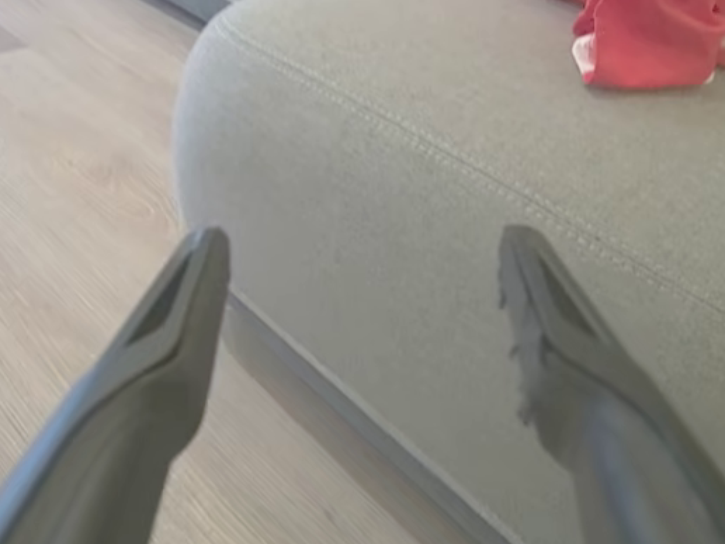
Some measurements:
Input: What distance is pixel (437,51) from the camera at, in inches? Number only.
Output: 17.7
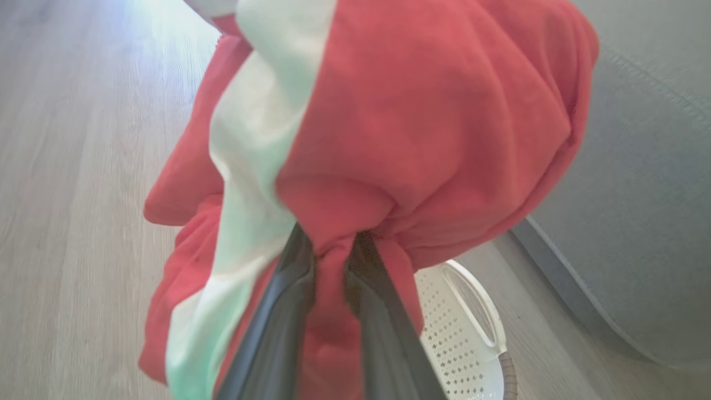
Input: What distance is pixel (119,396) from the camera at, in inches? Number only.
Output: 15.2
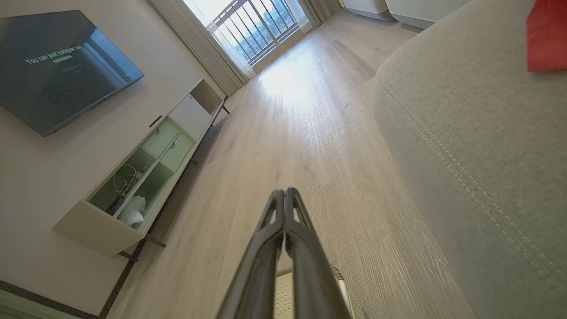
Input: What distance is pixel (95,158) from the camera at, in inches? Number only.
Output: 57.8
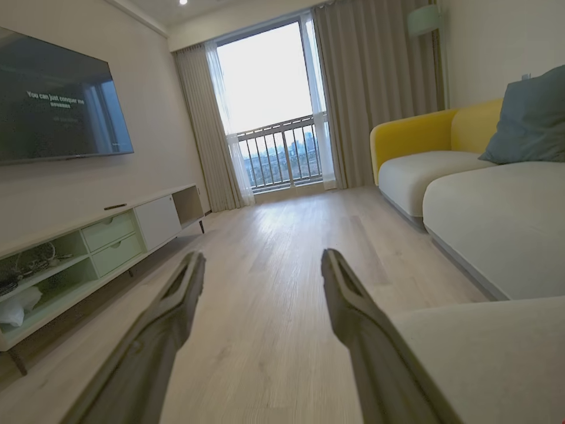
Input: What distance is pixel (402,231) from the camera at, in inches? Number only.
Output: 70.9
